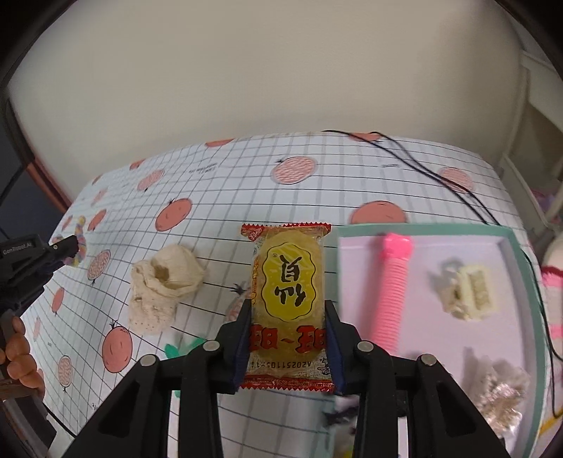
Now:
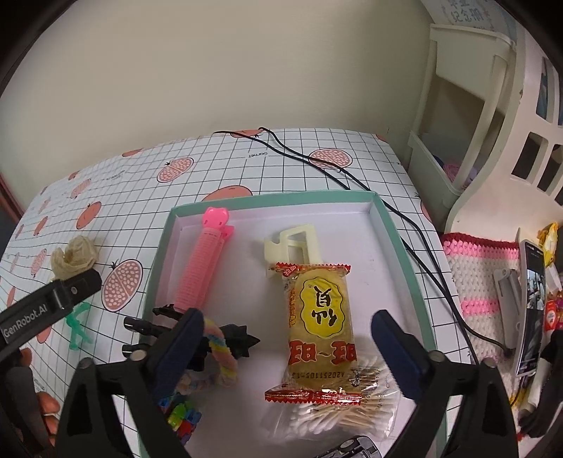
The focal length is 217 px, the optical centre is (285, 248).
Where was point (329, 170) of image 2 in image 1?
[461, 194]
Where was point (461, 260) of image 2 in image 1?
[551, 291]
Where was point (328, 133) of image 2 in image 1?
[443, 149]
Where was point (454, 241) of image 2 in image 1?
[549, 274]
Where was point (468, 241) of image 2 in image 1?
[557, 274]
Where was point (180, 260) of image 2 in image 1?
[350, 291]
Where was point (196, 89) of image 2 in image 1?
[301, 80]
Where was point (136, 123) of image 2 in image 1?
[221, 111]
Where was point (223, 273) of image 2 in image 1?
[405, 308]
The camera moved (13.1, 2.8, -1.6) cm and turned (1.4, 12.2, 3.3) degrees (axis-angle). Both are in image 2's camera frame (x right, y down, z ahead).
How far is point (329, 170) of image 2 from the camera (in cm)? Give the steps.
In image 1: (461, 194)
Lens distortion: too large to triangulate
Depth ≈ 29.3 cm
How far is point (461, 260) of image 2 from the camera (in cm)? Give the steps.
In image 1: (551, 291)
Lens distortion: too large to triangulate
Depth ≈ 20.2 cm
